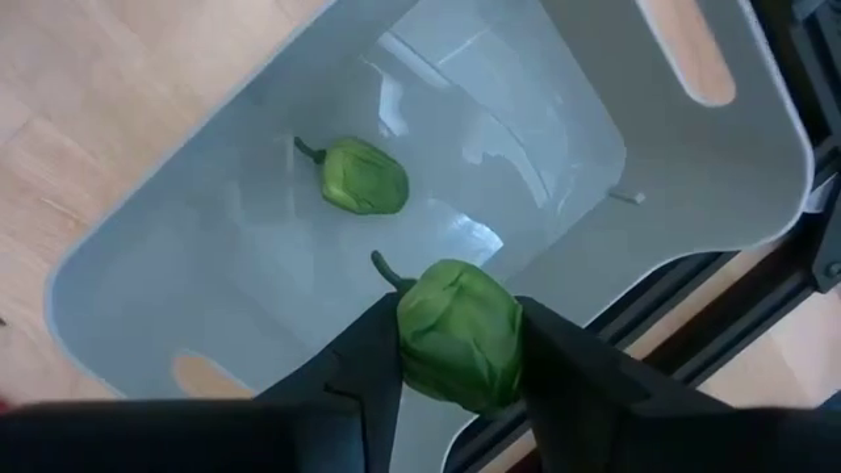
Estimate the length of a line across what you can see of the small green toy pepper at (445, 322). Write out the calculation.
Physical span ≈ 3.0 cm
Edge pixels: (437, 399), (452, 260)
Apparent span = √((452 - 437)² + (399 - 260)²) = 140 px
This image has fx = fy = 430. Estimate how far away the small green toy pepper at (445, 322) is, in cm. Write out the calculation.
Distance from the camera = focal length · physical span / apparent span = 430 · 3.0 / 140 = 9.2 cm
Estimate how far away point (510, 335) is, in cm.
8.9
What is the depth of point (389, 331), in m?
0.08
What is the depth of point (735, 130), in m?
0.14
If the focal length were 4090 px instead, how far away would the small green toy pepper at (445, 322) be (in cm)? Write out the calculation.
Distance from the camera = focal length · physical span / apparent span = 4090 · 3.0 / 140 = 87.6 cm
